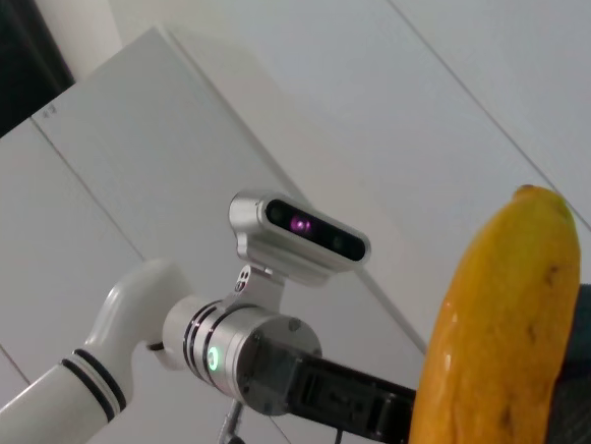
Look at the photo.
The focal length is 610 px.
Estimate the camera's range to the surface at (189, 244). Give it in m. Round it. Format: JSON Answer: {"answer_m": 1.3}
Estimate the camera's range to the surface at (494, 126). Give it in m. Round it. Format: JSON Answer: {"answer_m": 0.6}
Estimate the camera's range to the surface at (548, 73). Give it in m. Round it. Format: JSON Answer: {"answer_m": 0.5}
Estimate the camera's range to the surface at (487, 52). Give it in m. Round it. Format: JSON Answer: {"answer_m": 0.5}
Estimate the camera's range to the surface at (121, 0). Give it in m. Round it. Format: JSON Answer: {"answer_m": 1.4}
